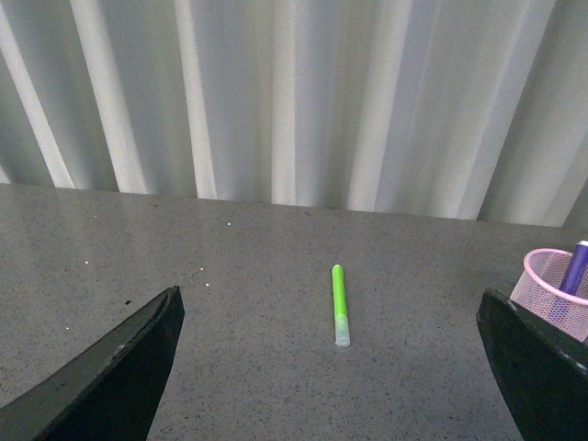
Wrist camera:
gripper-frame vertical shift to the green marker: 0.246 m down
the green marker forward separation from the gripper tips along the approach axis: 0.236 m
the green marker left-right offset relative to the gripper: 0.048 m to the right
